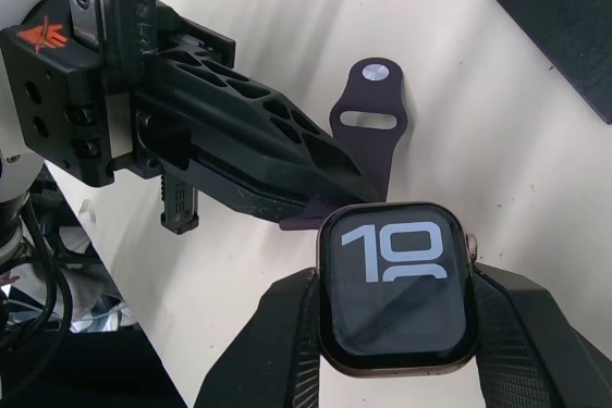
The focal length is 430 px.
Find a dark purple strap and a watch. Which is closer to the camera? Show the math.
Dark purple strap: at (376, 77), depth ≈ 17.1 cm
Watch: at (398, 310), depth ≈ 8.8 cm
Compare the depths: 8.8 < 17.1
Answer: watch
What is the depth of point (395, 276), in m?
0.09
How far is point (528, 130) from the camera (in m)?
0.14
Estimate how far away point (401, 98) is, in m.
0.16
